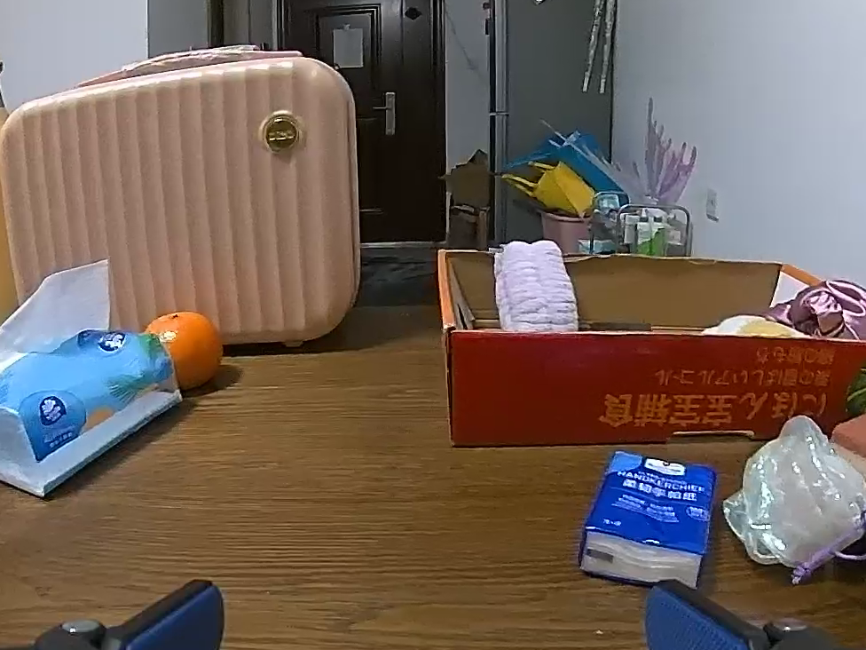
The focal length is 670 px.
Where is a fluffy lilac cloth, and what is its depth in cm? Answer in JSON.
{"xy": [536, 300], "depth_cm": 49.3}
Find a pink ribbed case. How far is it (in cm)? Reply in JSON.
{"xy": [161, 176], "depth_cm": 45.4}
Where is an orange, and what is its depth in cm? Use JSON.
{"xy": [191, 340], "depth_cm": 44.7}
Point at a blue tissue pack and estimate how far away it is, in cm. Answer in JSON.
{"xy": [649, 520], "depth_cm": 26.5}
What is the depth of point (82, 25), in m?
2.094
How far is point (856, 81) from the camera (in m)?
0.994
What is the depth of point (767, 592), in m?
0.257
